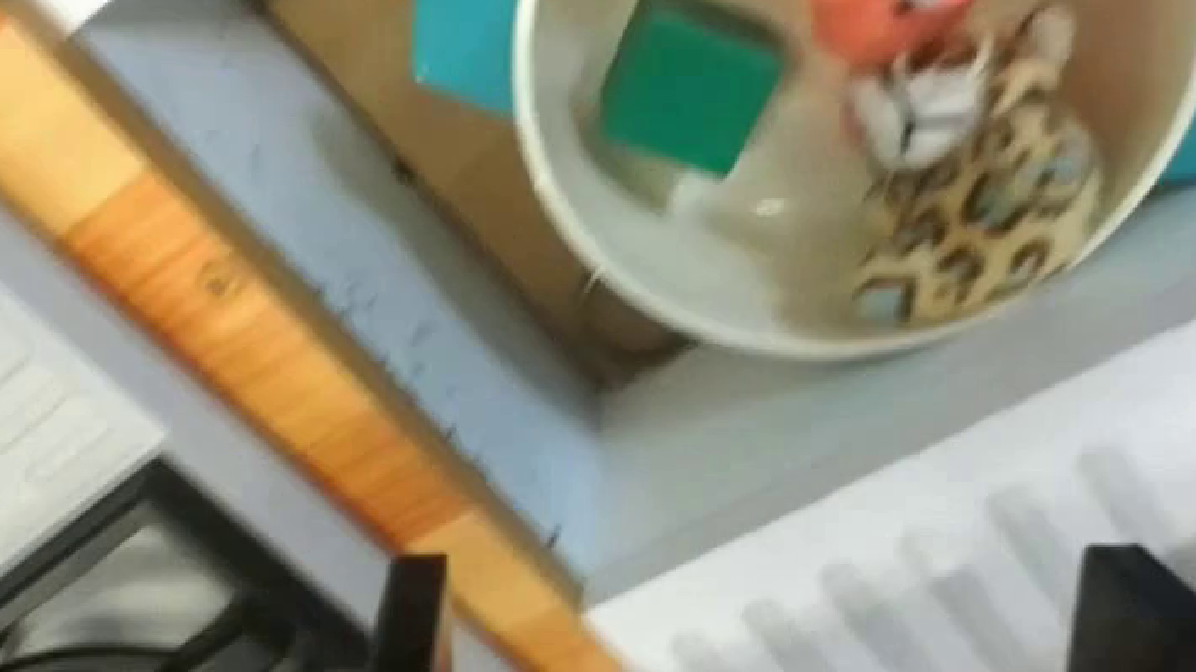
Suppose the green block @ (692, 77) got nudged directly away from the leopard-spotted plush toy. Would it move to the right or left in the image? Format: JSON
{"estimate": "left"}
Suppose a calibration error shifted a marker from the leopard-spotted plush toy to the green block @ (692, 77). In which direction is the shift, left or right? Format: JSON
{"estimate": "left"}
